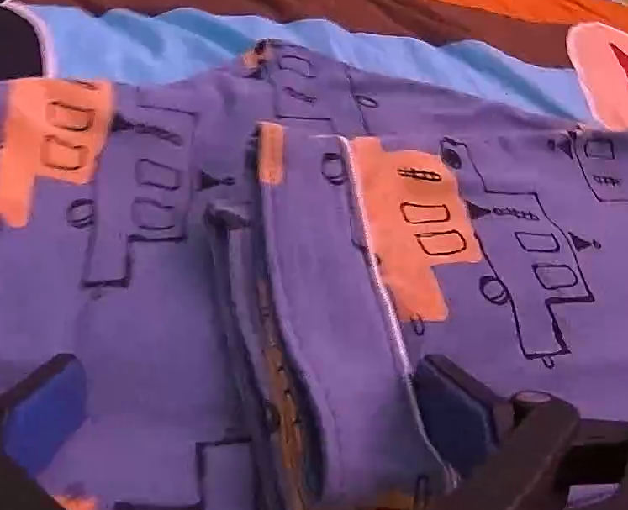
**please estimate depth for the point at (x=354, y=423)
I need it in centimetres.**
~13.7 centimetres.

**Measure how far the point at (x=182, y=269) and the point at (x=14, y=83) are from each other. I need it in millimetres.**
~86 millimetres.

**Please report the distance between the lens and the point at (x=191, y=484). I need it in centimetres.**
~12.7 centimetres.

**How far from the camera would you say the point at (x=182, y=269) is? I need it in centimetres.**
~18.3 centimetres.

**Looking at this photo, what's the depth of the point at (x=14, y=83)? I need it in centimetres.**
~18.6 centimetres.

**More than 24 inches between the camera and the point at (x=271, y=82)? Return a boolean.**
False

